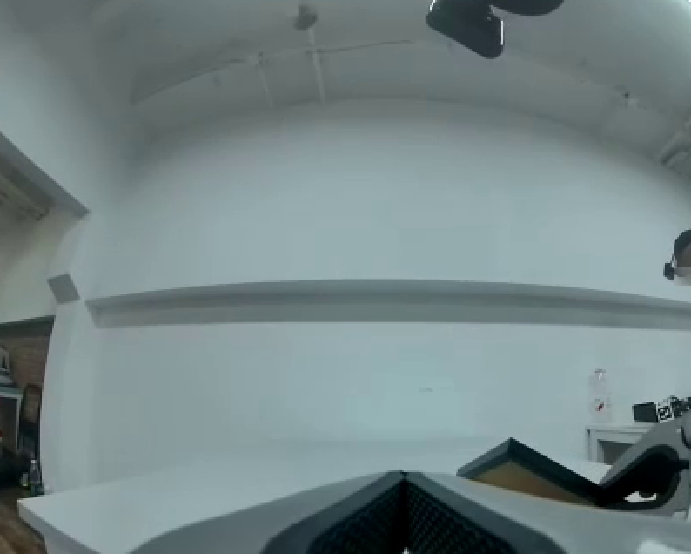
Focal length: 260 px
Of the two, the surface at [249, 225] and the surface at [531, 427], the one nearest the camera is the surface at [531, 427].
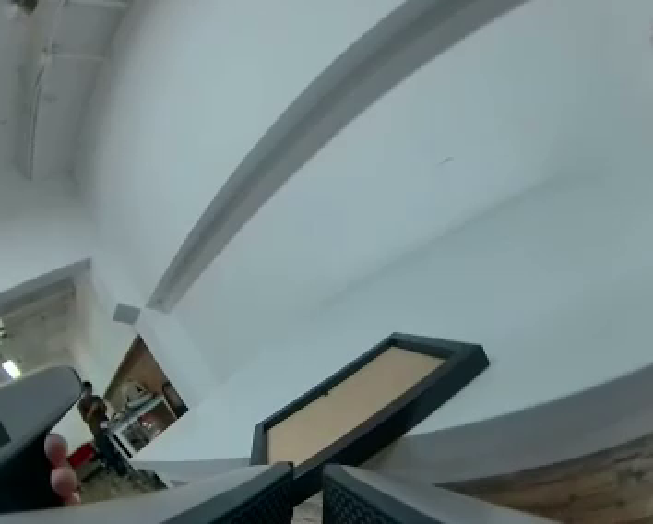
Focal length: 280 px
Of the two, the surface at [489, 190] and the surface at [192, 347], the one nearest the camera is the surface at [489, 190].
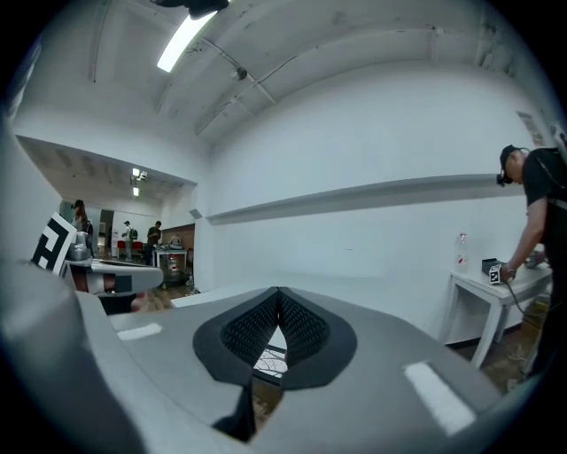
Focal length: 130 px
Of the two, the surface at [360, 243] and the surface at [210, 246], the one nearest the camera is the surface at [360, 243].
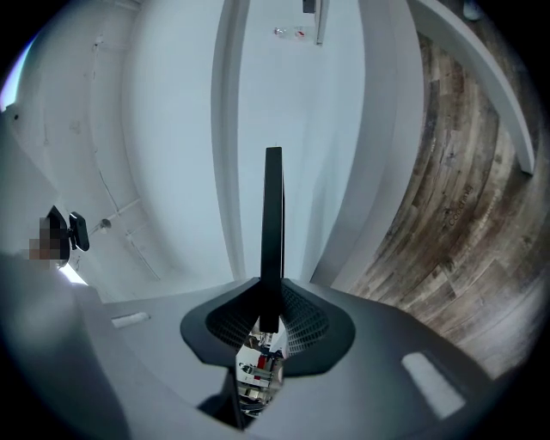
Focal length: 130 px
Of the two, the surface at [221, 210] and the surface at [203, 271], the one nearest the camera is the surface at [221, 210].
